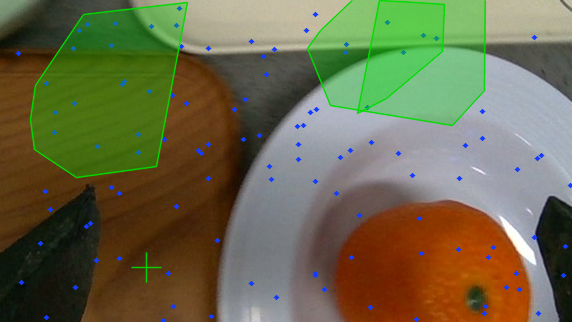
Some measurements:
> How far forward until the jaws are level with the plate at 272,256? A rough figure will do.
8 centimeters
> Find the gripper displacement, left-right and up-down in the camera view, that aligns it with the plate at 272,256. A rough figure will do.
1 centimeter left, then 9 centimeters down
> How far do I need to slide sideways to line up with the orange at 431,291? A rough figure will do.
5 centimeters right
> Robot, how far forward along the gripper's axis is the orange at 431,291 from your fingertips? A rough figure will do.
5 centimeters
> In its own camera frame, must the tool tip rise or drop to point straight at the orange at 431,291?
down
